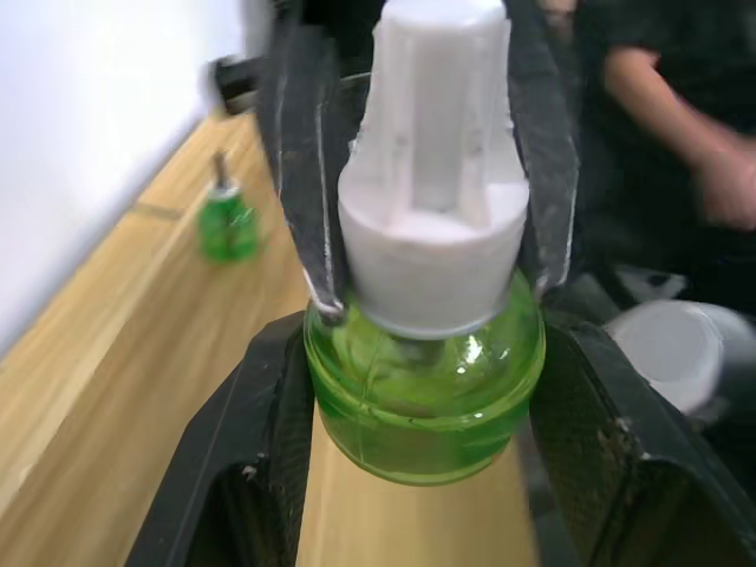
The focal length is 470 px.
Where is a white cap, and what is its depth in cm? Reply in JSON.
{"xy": [434, 191], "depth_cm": 5.6}
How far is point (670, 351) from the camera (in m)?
0.301
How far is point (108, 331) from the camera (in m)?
0.283
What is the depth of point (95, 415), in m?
0.243
